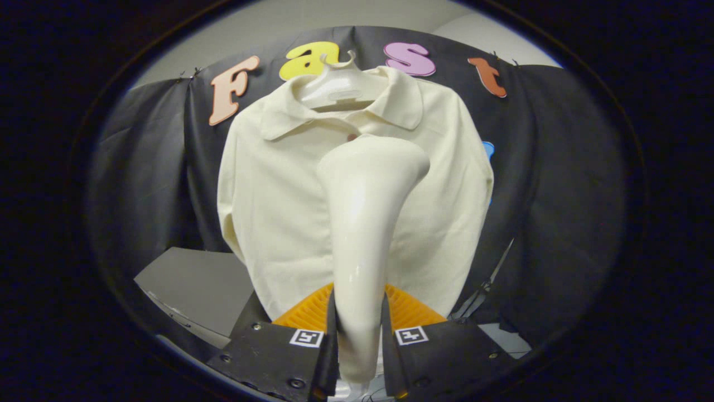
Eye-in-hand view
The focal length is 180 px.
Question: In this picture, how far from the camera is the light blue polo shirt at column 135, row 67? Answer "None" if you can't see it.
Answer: None

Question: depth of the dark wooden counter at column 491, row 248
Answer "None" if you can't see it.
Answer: None

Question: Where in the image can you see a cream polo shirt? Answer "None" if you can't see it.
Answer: column 279, row 206

